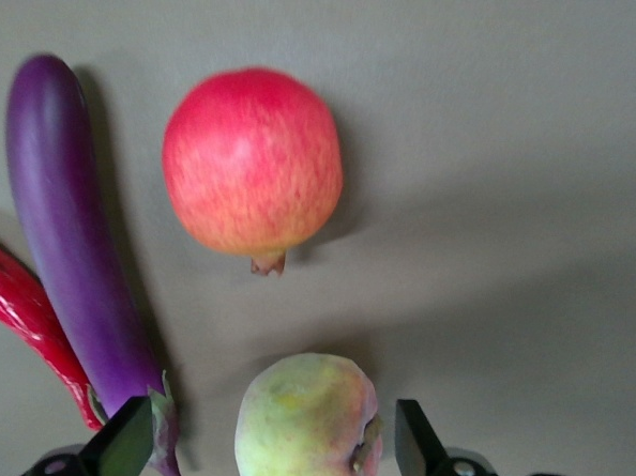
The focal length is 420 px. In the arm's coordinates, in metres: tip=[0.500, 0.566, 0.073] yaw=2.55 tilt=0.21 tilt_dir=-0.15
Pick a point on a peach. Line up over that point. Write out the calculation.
Peach: at (307, 433)
Where the gripper would land: (290, 378)
Gap right in the picture ≈ 0.009 m
Gap up in the picture ≈ -0.018 m
Picture right, in the arm's axes = (cos(yaw), sin(yaw)) = (cos(2.55), sin(2.55)) = (-0.830, 0.558)
Picture up, in the arm's axes = (-sin(yaw), cos(yaw)) = (-0.558, -0.830)
Move = gap right × picture right + gap up × picture up = 0.009 × (-0.830, 0.558) + (-0.018) × (-0.558, -0.830) = (0.003, 0.020) m
Target = tip + move = (0.500, 0.566) + (0.003, 0.020) = (0.503, 0.586) m
Distance to move = √(0.003² + 0.020²) = 0.02022 m
Lined up before moving (within 0.02 m)? 0.02022 ≥ 0.02, so no
